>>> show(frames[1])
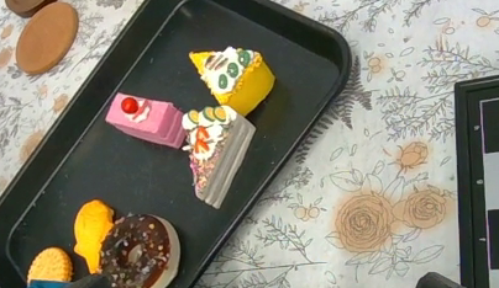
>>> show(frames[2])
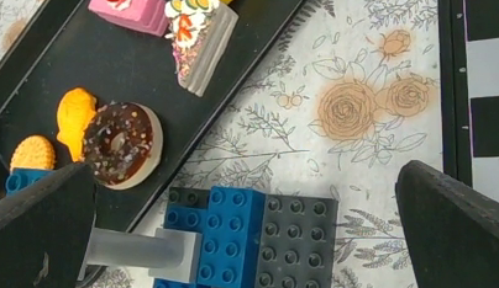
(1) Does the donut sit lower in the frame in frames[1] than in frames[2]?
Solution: yes
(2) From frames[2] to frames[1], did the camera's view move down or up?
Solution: up
